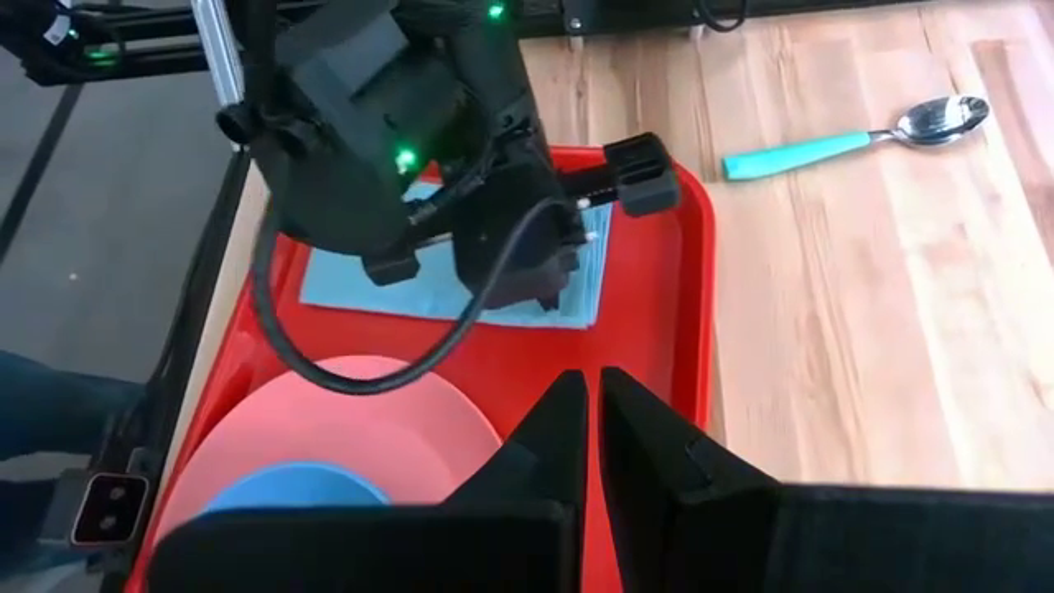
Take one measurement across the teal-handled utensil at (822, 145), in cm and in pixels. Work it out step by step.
True size ~ 19.1 cm
Edge pixels: (723, 165), (988, 112)
Size in pixels = sqrt((988 - 723)**2 + (165 - 112)**2) = 270 px
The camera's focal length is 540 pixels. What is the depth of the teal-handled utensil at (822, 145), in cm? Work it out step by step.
Distance from the camera = focal length * true size / size in pixels = 540 * 19.1 / 270 = 38.2 cm
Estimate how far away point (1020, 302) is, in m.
0.353
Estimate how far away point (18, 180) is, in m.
1.735
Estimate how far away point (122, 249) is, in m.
1.563
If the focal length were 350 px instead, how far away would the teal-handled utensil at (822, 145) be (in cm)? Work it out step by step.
Distance from the camera = focal length * true size / size in pixels = 350 * 19.1 / 270 = 24.8 cm
